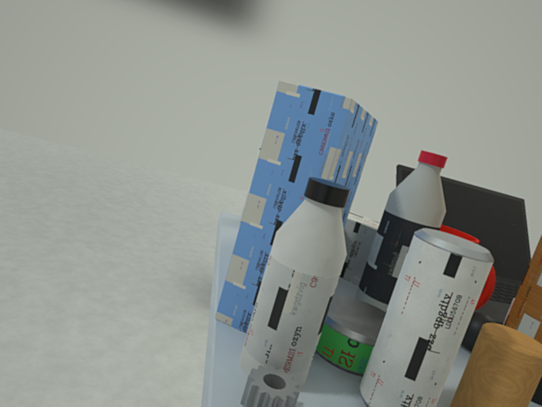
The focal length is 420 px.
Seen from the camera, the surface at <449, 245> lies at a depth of 26.8 cm.
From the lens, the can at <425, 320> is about 27.4 cm away.
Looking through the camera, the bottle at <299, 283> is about 27.9 cm away.
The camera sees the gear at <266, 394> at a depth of 25.5 cm.
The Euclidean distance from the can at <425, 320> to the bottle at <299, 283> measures 8.6 cm.
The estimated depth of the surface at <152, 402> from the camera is 125.0 cm.
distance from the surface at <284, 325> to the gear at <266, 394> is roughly 4.6 cm
